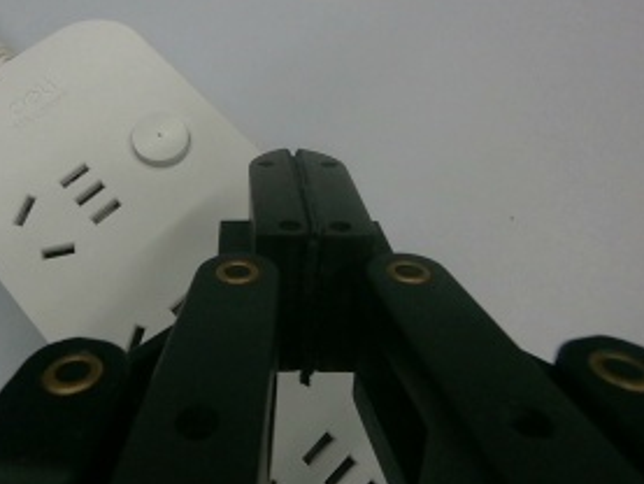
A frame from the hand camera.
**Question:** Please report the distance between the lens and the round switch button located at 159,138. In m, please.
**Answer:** 0.126 m

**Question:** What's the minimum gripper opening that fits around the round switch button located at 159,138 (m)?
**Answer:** 0.014 m

